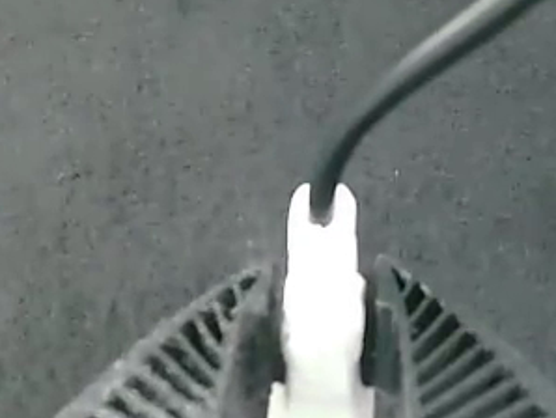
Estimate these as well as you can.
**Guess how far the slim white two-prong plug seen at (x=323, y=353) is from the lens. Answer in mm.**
Around 126 mm.

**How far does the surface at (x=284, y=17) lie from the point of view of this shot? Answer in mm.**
The camera is 251 mm from the surface at (x=284, y=17).

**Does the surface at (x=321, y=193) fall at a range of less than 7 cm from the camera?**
No

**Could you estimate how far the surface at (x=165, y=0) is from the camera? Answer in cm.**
Roughly 26.8 cm from the viewpoint.

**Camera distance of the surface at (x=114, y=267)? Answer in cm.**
I'd say 24.9 cm.

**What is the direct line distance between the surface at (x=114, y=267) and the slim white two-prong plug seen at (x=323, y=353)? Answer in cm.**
It's about 13.4 cm.

